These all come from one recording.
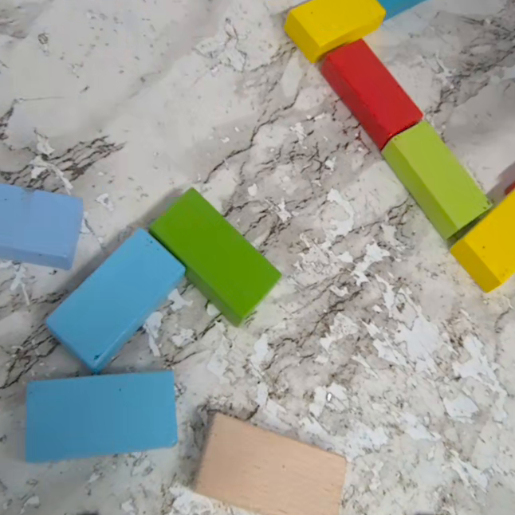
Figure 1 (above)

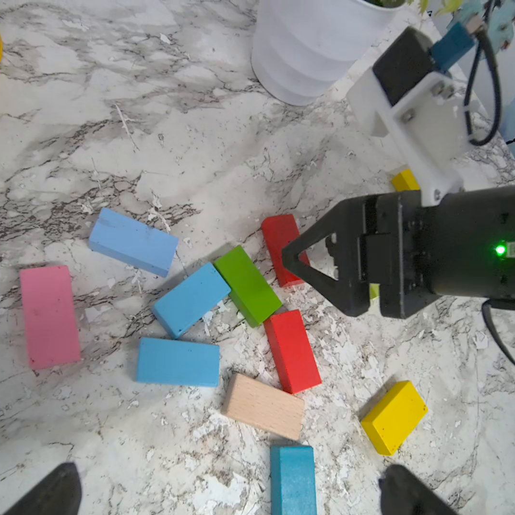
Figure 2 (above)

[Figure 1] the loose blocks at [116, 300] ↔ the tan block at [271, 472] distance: 9.3 centimeters
